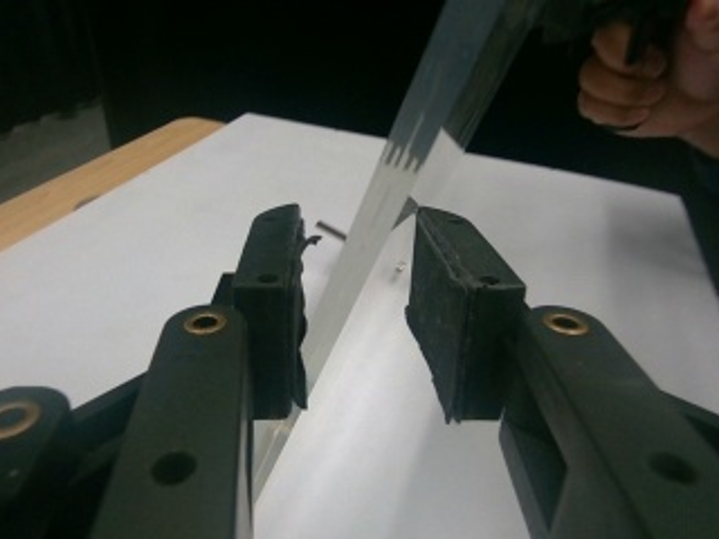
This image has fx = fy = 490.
The point at (104, 418) vs the point at (396, 284): is the first one nearer the camera?
Yes
How far off is the point at (623, 198) from whoever took this picture in cm?
About 51.8 cm
Depth reading at the point at (661, 72) in cm?
About 30.7 cm
Find which of the point at (97, 135) and the point at (544, 486) lies farther from the camera.
The point at (97, 135)
